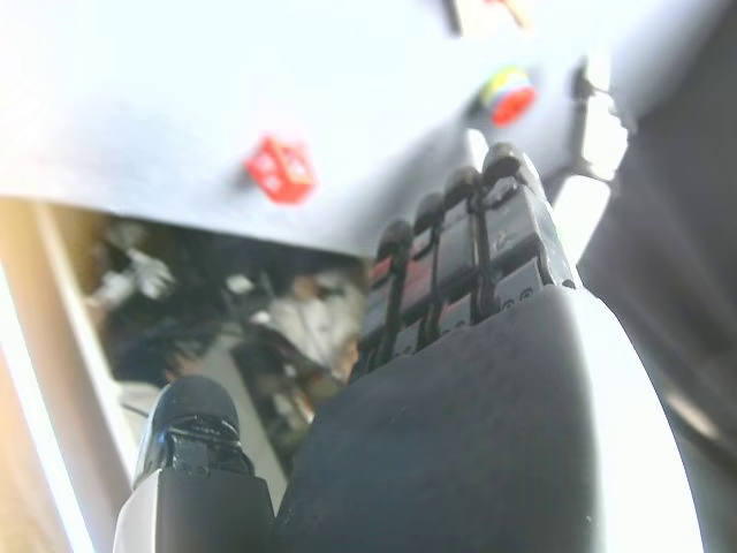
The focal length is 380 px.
Point (99, 105): less than 300 mm from camera? -> yes
Give me the range from the camera to point (234, 47). (Unit: mm) -> 183 mm
Of the two, point (659, 167) and point (631, 33), which is closest to the camera? -> point (631, 33)
hey which is further back, point (439, 157) or point (361, 63) -> point (439, 157)
Tell me how far it is between point (234, 47) and point (605, 23). (Unit: mm) -> 308 mm
Is distance camera to point (605, 23) smaller than 140 mm? -> no
